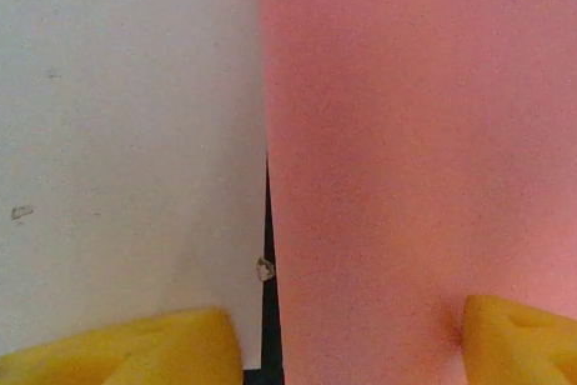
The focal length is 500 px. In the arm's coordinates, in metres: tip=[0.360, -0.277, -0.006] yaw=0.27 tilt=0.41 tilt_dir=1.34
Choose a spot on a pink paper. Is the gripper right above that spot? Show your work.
Pink paper: pixel (485, 4)
Going straight down, the gripper lands at: (336, 318)
Offset right in the image ≈ 0.023 m
Offset up in the image ≈ 0.057 m
Image right, in the arm's axes = (cos(yaw), sin(yaw)) = (cos(0.27), sin(0.27)) = (0.964, 0.267)
Image up, in the arm's axes = (-sin(yaw), cos(yaw)) = (-0.267, 0.964)
Move = offset right * image right + offset up * image up = 0.023 * (0.964, 0.267) + 0.057 * (-0.267, 0.964) = (0.007, 0.061) m
Goal = tip + move = (0.360, -0.277) + (0.007, 0.061) = (0.367, -0.216) m
Length of the move = sqrt(0.007^2 + 0.061^2) = 0.061 m
Lined up (within 0.02 m)? 0.061 >= 0.02, so no
